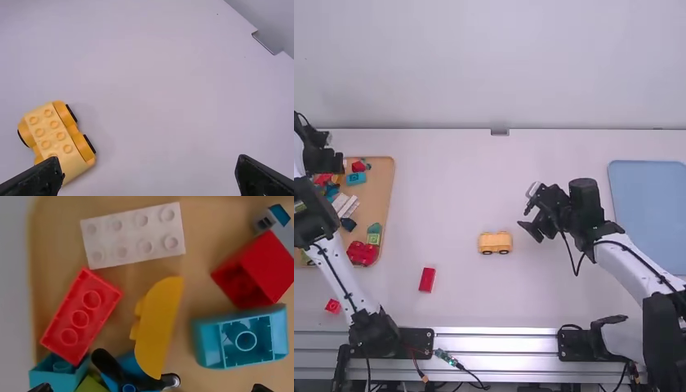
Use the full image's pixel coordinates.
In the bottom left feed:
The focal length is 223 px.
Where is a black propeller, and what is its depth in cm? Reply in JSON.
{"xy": [127, 391], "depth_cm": 15.2}
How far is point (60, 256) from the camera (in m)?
0.159
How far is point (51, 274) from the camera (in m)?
0.162
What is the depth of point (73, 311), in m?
0.158
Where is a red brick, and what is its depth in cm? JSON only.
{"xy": [80, 316], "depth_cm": 16.0}
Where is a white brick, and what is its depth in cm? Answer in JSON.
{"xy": [133, 234], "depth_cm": 14.6}
